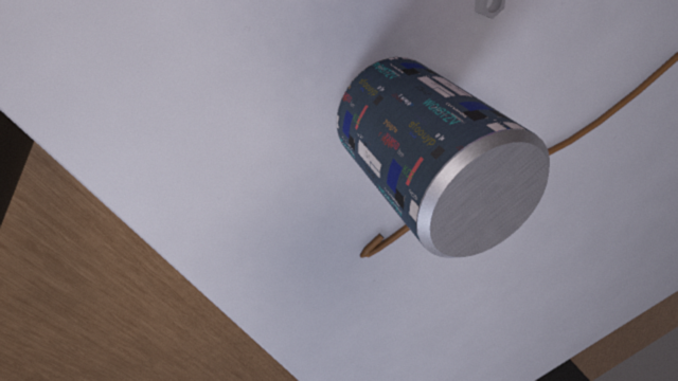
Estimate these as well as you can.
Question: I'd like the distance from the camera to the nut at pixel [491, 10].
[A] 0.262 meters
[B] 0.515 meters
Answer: A

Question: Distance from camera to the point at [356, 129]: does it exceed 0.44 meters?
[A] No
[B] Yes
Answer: A

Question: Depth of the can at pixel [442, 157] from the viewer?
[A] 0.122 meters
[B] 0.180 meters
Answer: B

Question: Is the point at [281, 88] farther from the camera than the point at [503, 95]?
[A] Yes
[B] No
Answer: B

